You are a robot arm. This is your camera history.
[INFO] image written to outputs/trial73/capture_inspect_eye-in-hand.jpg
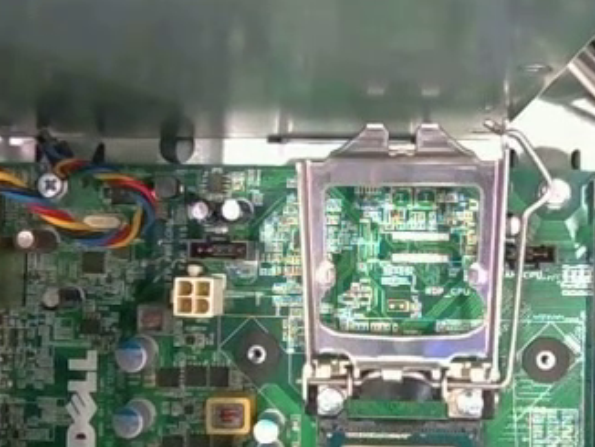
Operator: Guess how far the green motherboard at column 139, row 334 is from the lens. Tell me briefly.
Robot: Maybe 19.5 cm.
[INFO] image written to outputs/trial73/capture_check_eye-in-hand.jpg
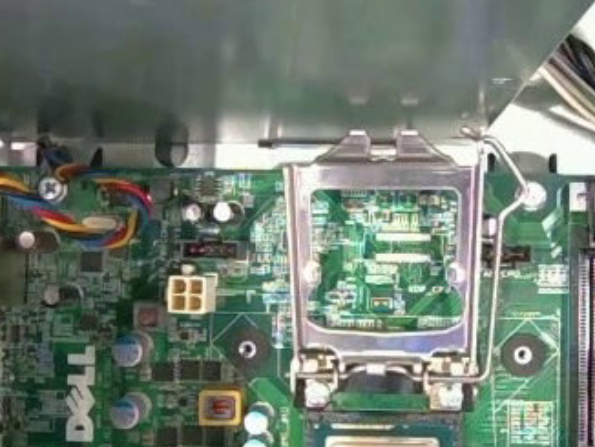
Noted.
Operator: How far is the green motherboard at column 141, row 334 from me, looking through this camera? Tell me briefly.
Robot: Depth: 20.4 cm.
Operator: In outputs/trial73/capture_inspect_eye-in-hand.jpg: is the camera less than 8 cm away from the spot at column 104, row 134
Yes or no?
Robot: No
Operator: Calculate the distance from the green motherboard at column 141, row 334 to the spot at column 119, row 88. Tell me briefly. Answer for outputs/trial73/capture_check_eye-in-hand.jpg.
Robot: Around 8.1 cm, point to point.
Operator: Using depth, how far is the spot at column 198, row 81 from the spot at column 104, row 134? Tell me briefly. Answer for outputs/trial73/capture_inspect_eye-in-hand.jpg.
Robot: approx 7.0 cm
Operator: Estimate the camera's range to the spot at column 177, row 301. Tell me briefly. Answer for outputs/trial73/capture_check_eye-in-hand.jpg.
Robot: Close to 19.7 cm.
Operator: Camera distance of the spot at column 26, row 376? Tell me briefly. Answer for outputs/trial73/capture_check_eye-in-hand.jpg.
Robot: Depth: 20.8 cm.
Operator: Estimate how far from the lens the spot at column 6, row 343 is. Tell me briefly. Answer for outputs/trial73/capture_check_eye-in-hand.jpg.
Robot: About 20.9 cm from the camera.
